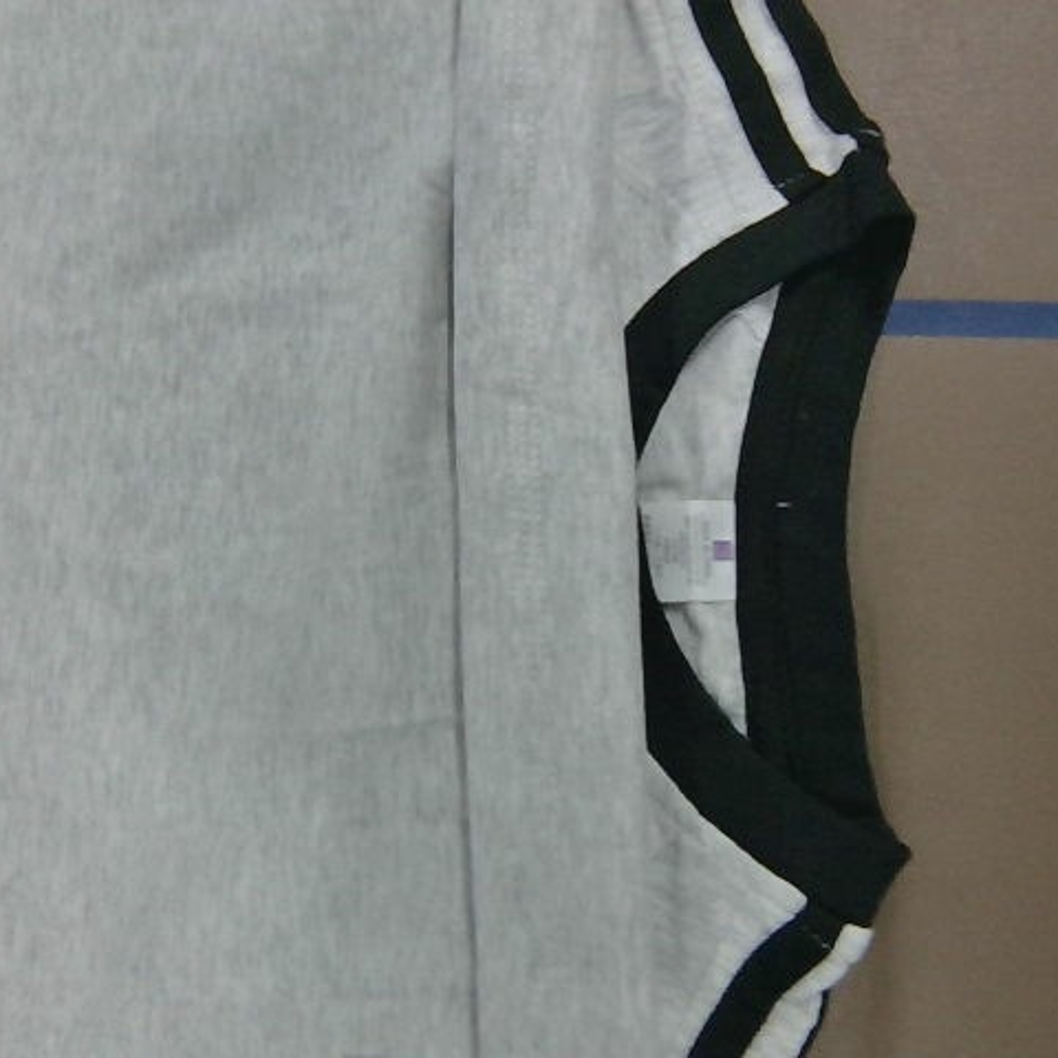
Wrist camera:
[request] width of the small white label near (691, 541) in m? No need to be exact.
[reply] 0.02 metres.
